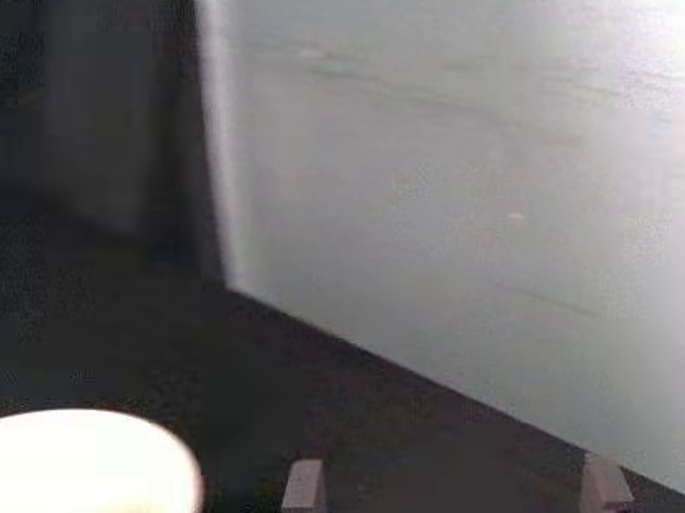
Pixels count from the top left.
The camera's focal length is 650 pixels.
<question>Which of the point at (288, 378) and the bowl located at (134, 458) is the camera farther from?
[1] the bowl located at (134, 458) [2] the point at (288, 378)</question>
<answer>[2] the point at (288, 378)</answer>
<question>The point at (484, 358) — depth?
[1] 118.7 centimeters [2] 81.2 centimeters</question>
<answer>[2] 81.2 centimeters</answer>
<question>The point at (532, 499) closer than the point at (630, 401)?
[1] No [2] Yes</question>
<answer>[2] Yes</answer>
<question>How much distance lies between the bowl located at (134, 458) and the point at (371, 471), point to point?
[1] 3.2 centimeters [2] 1.5 centimeters [3] 6.9 centimeters [4] 14.7 centimeters</question>
<answer>[4] 14.7 centimeters</answer>
<question>Out of the point at (7, 173) and the point at (371, 471), which one is the farther away?
[1] the point at (7, 173) [2] the point at (371, 471)</question>
<answer>[1] the point at (7, 173)</answer>
<question>How far is the point at (326, 151) from where the picture was taken?
[1] 48.3 centimeters [2] 87.7 centimeters [3] 159.0 centimeters</question>
<answer>[2] 87.7 centimeters</answer>
